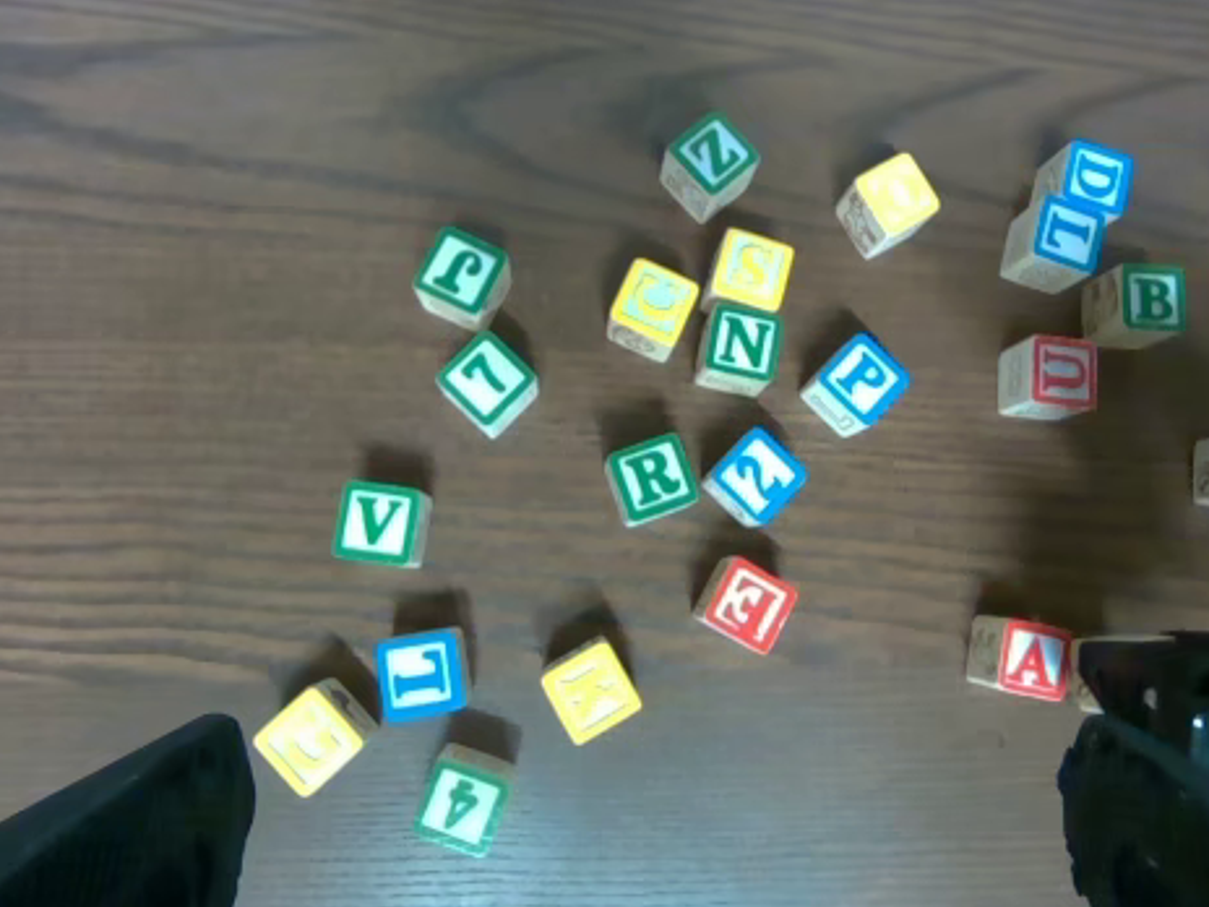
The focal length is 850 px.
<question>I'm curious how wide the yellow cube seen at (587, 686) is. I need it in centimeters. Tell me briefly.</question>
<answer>3.0 centimetres wide.</answer>
